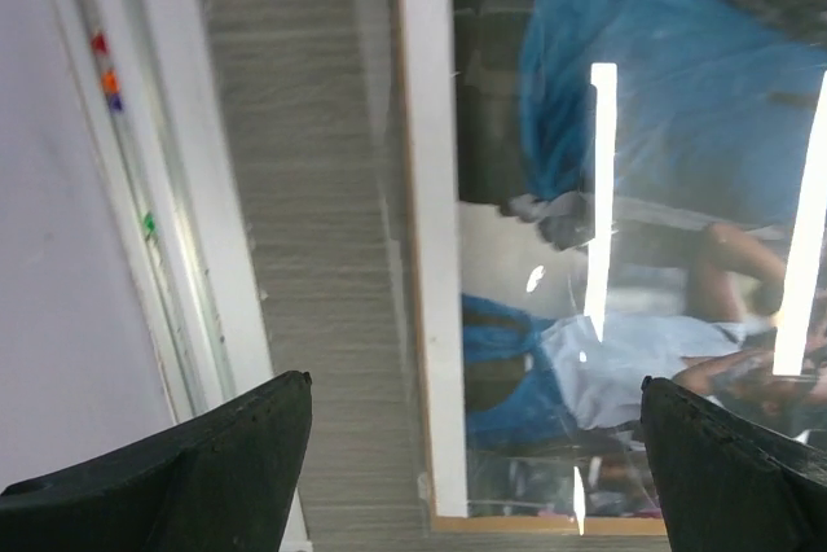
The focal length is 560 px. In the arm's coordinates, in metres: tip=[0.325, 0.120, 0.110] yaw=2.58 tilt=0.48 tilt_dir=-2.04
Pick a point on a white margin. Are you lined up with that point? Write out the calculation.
White margin: at (436, 331)
Where the gripper would land: (488, 273)
Offset right in the image ≈ -0.023 m
Offset up in the image ≈ -0.027 m
Image right, in the arm's axes = (cos(yaw), sin(yaw)) = (cos(2.58), sin(2.58)) = (-0.846, 0.533)
Image up, in the arm's axes = (-sin(yaw), cos(yaw)) = (-0.533, -0.846)
Move = offset right × image right + offset up × image up = -0.023 × (-0.846, 0.533) + (-0.027) × (-0.533, -0.846) = (0.034, 0.011) m
Target = tip + move = (0.325, 0.120) + (0.034, 0.011) = (0.359, 0.131) m
Length of the move = √(0.034² + 0.011²) = 0.036 m
Lined up (within 0.02 m)? 0.036 ≥ 0.02, so no
